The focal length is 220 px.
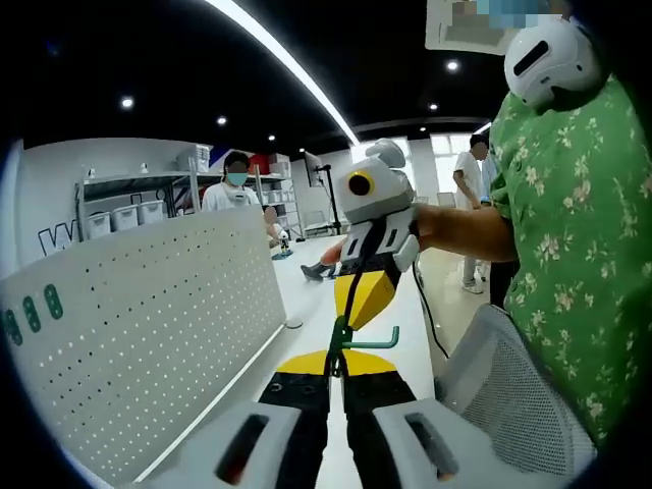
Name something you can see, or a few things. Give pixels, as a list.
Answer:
- white pegboard (143,327)
- long light strip (280,56)

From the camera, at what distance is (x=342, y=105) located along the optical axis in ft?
11.370

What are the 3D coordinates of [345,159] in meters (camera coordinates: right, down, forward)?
(0.391, -2.494, 5.609)

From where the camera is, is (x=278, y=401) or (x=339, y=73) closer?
(x=278, y=401)

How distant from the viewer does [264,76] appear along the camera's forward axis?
7.025 ft

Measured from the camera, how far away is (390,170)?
194 mm

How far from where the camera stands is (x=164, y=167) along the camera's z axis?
2.238 m

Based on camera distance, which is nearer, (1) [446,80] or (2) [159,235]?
(2) [159,235]

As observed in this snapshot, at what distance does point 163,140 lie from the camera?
7.074 ft

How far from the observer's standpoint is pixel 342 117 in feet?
10.920

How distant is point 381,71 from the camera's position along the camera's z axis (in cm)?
233.1

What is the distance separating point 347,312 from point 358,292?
16mm

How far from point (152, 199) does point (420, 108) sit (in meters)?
5.119

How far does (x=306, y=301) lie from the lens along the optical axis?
0.783m

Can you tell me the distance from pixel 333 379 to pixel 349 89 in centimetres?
386.9

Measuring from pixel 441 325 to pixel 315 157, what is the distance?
83.05 inches

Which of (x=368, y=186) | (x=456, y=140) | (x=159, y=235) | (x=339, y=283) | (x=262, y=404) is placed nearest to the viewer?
(x=262, y=404)

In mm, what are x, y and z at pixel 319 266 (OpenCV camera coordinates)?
(-59, 81, 1022)
